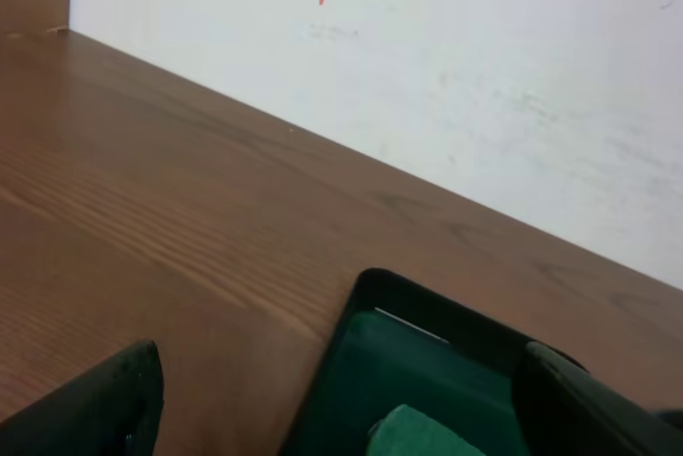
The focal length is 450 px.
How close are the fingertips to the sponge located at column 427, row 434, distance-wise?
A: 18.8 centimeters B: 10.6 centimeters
A
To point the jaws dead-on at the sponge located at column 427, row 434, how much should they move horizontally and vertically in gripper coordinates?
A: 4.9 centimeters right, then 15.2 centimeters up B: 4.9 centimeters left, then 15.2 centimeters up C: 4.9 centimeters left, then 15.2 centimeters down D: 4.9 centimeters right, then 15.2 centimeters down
D
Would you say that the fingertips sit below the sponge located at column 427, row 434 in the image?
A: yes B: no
B
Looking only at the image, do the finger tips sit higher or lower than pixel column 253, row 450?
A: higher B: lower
A
